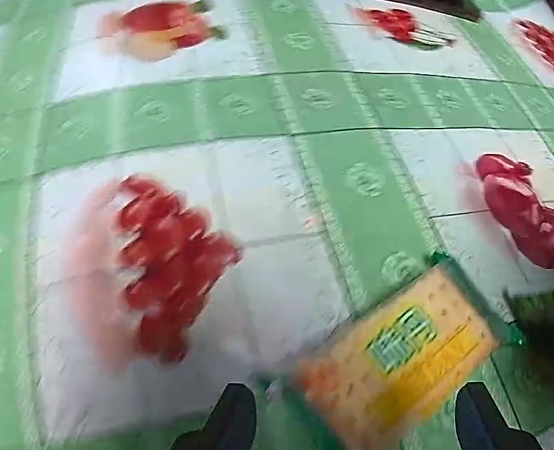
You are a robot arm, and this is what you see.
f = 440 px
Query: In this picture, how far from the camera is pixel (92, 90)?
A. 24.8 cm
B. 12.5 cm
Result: A.
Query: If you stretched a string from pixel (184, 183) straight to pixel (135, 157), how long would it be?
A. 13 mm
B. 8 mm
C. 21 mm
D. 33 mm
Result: D.
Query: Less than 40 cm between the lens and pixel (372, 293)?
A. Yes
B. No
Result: A.
